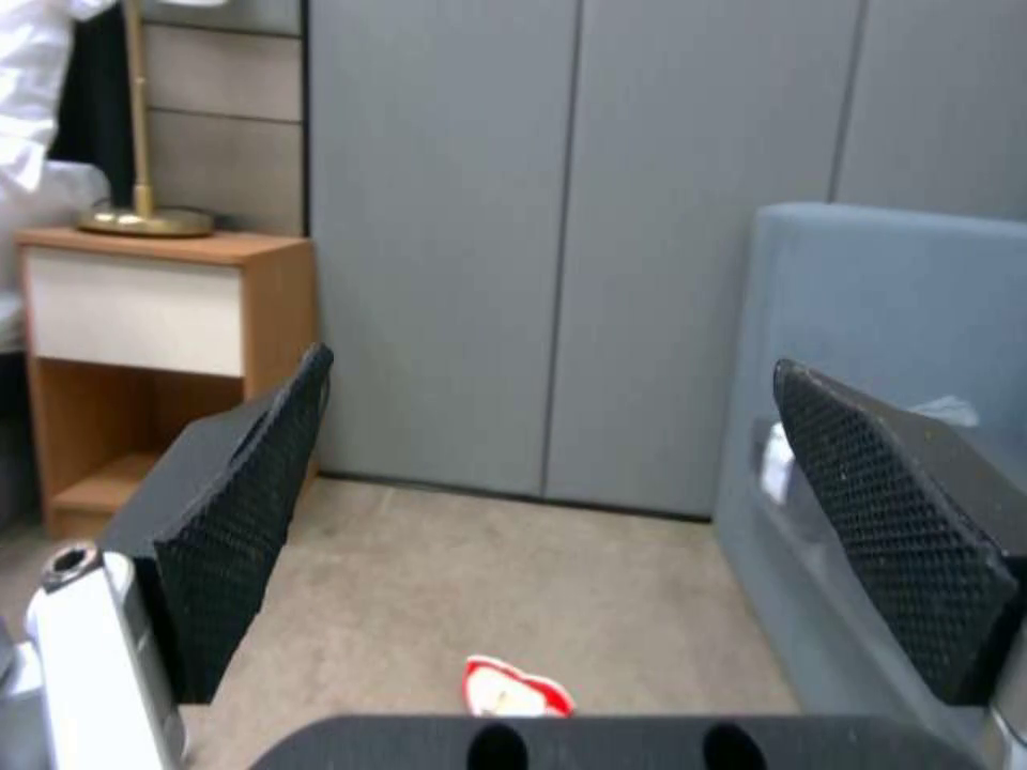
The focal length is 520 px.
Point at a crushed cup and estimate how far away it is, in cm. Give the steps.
Position in the image: (515, 690)
Edges: (462, 684), (564, 687)
Size in pixels = √((564 - 462)² + (687 - 684)²) = 102 px
True size ≈ 14.2 cm
Distance = focal length · true size / size in pixels = 520 · 14.2 / 102 = 72.4 cm
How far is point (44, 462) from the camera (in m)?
0.930
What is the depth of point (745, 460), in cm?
103.7
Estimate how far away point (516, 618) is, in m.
0.891
